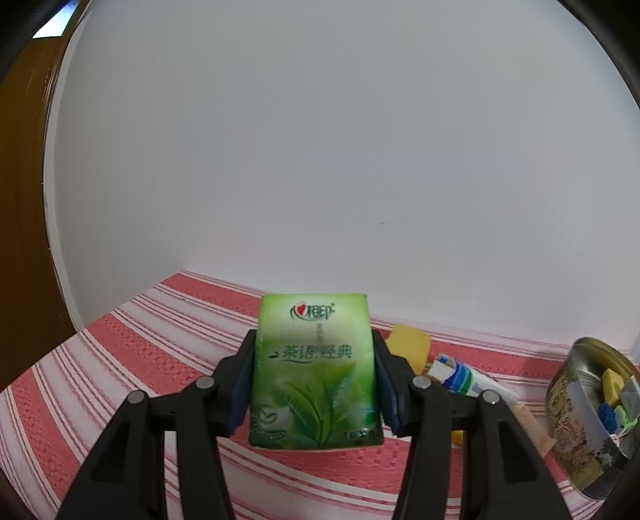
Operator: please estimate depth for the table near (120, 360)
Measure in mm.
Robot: Looks like 212 mm.
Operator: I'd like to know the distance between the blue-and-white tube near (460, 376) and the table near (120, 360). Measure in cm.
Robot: Somewhere around 38 cm.
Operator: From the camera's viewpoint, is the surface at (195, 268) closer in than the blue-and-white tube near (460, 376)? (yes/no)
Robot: no
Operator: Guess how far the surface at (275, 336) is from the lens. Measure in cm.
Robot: Around 10 cm.
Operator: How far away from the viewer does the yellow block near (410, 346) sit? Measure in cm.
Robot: The depth is 25 cm.
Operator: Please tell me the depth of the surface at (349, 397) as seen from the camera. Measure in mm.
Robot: 88 mm.
